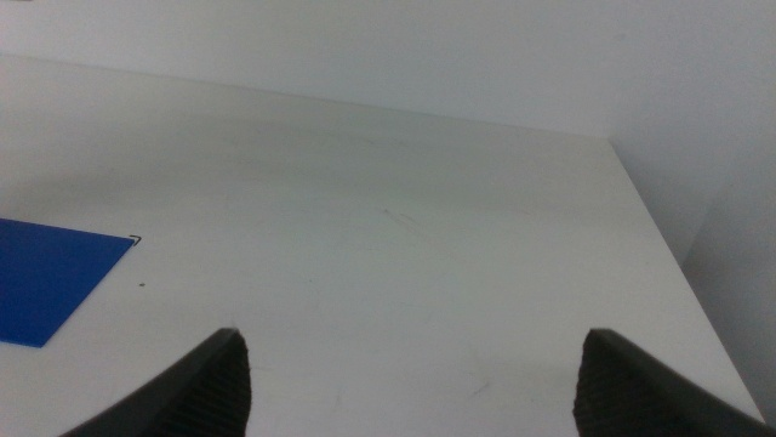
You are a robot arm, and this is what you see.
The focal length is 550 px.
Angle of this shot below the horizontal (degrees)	32°
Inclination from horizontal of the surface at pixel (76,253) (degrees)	1°
